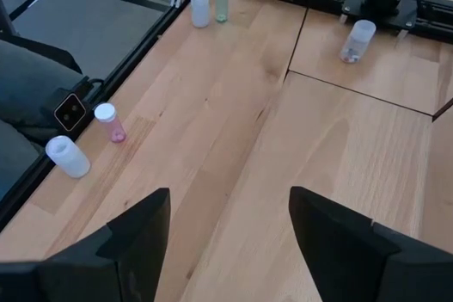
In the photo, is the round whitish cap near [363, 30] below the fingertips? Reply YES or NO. NO
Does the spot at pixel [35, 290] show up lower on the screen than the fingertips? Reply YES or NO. YES
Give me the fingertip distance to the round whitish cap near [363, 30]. 44.1 cm
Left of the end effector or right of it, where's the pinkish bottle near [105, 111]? left
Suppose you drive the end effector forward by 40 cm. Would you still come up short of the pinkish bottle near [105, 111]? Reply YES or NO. NO
